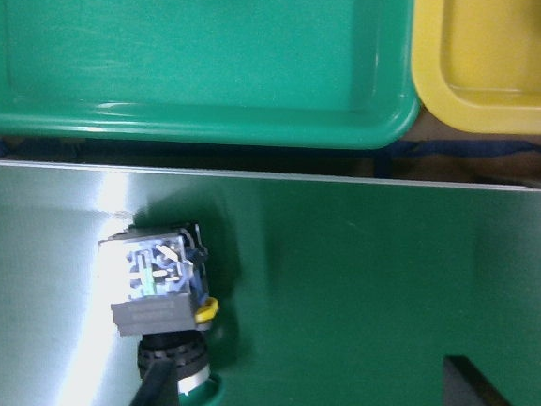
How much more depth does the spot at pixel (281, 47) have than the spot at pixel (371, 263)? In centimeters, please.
5.5 cm

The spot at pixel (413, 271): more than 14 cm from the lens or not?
yes

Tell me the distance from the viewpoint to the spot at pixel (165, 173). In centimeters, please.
18.7 cm

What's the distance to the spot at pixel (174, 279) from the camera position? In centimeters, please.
17.1 cm

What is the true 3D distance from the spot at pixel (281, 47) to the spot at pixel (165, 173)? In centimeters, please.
10.7 cm

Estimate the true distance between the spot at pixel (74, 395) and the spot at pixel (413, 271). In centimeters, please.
16.6 cm

